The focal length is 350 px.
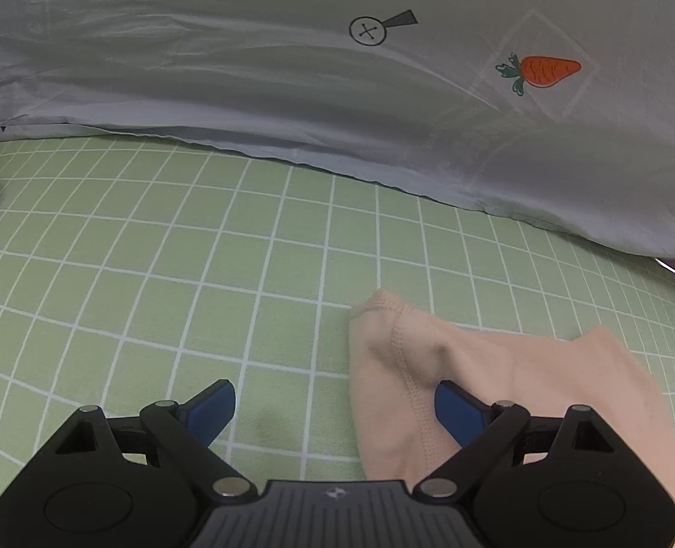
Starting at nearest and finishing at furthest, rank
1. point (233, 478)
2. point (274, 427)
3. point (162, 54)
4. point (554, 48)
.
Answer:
point (233, 478) < point (274, 427) < point (554, 48) < point (162, 54)

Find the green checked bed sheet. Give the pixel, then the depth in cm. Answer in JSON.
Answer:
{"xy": [147, 266], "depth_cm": 21.0}

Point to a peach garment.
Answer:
[500,383]

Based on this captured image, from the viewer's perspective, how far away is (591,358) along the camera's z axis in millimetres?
225

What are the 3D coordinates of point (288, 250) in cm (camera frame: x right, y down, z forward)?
(-3.4, -1.6, 24.0)

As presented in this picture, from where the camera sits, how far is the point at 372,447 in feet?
0.52

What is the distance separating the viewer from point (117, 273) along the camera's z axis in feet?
0.66

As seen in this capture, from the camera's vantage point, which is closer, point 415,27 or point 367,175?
point 415,27

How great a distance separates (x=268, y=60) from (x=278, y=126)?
64mm

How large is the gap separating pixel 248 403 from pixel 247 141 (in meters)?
0.23

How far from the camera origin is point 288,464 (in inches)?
6.16

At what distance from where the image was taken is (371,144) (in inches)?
11.89

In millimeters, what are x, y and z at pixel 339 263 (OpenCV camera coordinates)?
(2, -7, 242)

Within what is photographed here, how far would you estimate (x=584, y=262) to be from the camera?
1.032ft

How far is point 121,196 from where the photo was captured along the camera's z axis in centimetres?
24.4

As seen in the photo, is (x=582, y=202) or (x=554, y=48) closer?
(x=554, y=48)

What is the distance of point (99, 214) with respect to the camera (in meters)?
0.23

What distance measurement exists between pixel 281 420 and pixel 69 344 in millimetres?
140

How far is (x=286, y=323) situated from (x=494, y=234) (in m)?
0.21
